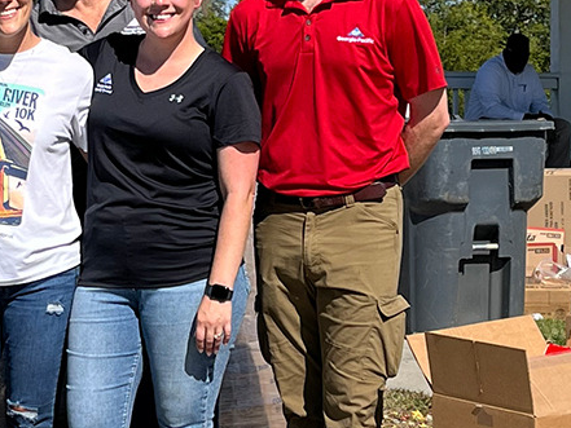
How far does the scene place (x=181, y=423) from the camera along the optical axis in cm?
364

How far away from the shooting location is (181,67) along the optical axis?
3.57 metres

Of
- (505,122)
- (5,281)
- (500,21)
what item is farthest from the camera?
(500,21)

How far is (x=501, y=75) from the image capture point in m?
10.9

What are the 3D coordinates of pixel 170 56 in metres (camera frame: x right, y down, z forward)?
(-0.29, -0.40, 3.58)

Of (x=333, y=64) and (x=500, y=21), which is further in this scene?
(x=500, y=21)

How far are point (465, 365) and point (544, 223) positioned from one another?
5982 millimetres

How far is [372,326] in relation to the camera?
372cm

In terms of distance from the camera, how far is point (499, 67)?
10934 mm

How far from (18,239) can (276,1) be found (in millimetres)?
990

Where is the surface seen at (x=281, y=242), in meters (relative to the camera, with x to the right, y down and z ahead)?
(-0.01, 0.07, 3.75)

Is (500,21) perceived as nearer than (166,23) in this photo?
No

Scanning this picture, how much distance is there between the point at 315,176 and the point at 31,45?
2.69ft

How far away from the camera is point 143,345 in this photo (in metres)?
3.65

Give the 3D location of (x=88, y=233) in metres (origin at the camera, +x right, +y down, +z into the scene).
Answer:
(-0.50, 0.05, 3.55)

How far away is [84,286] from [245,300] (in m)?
0.42

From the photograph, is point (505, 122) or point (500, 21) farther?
point (500, 21)

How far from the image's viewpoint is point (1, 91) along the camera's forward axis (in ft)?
11.7

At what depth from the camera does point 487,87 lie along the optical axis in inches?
427

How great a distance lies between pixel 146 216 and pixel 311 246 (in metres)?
0.46

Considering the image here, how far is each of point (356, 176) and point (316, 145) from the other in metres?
0.13

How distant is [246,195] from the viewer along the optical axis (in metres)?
3.54

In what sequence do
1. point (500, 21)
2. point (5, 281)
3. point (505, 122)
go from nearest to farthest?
point (5, 281), point (505, 122), point (500, 21)
